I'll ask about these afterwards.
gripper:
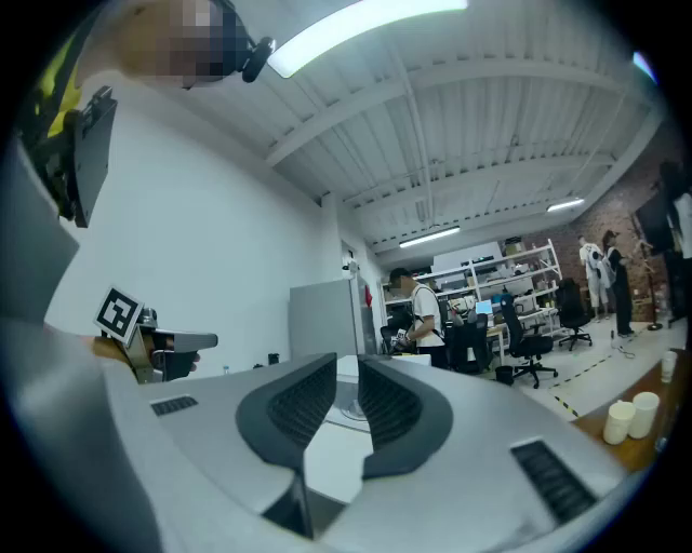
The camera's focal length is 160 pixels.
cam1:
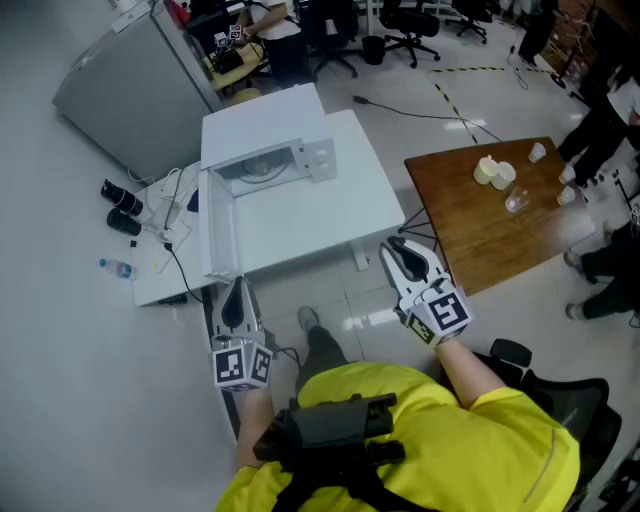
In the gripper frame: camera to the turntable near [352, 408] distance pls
Around 0.61 meters.

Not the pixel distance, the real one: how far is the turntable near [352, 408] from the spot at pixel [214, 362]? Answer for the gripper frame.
Around 0.78 meters.

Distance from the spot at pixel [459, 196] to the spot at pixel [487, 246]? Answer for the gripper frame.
Around 1.97 meters.

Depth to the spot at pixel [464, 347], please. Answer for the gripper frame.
Around 1.55 meters.

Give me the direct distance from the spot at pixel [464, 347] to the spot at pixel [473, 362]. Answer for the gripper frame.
Around 0.23 meters.

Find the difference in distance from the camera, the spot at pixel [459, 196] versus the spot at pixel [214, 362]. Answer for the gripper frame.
Around 1.66 meters.

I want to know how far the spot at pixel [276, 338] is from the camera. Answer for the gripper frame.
Around 1.12 meters.

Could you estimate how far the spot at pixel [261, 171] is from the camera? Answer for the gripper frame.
Around 1.32 meters.

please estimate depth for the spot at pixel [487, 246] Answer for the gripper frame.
Around 3.34 meters.

